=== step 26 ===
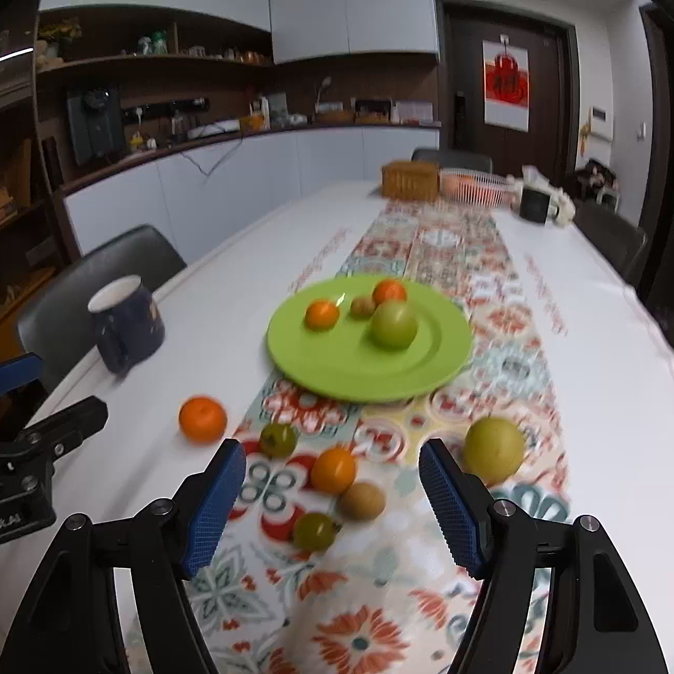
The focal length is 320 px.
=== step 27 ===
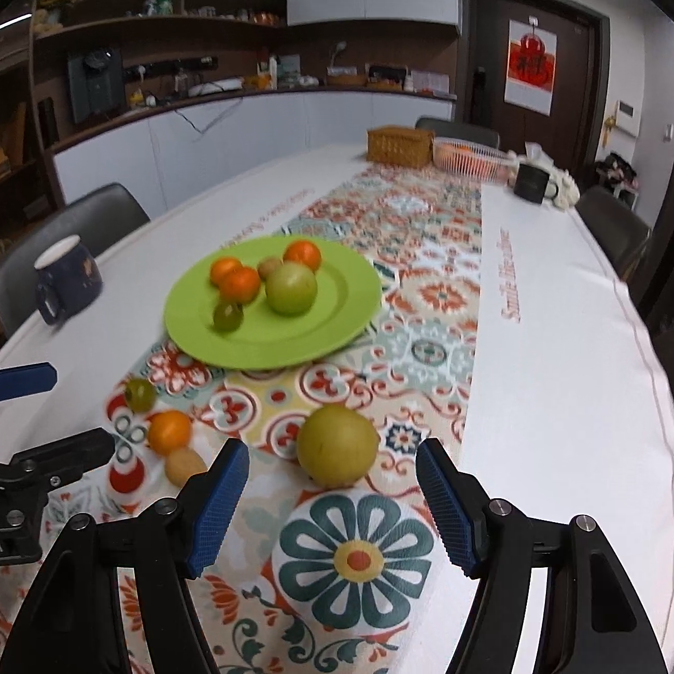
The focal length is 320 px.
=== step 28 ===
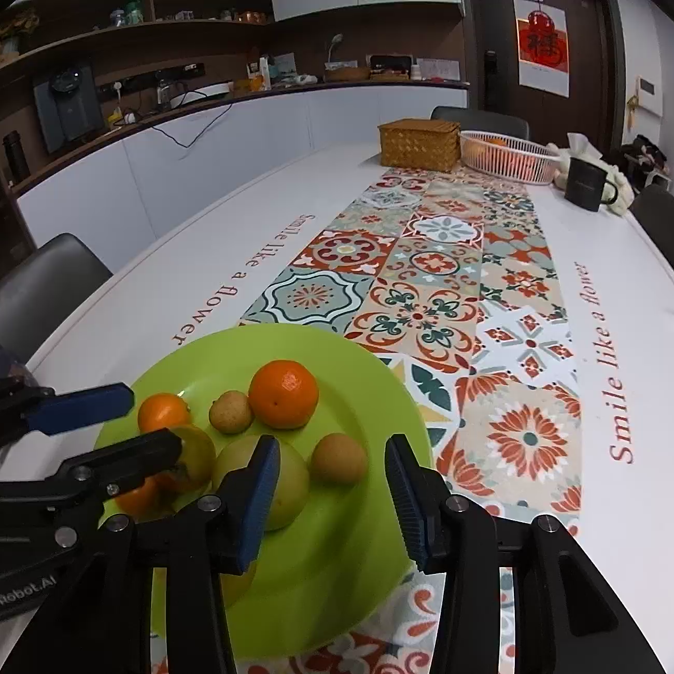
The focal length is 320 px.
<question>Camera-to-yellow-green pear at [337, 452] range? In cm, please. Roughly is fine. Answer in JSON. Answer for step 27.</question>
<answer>{"estimate_cm": 17}</answer>
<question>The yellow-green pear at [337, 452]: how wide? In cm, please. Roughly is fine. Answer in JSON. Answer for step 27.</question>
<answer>{"estimate_cm": 5}</answer>
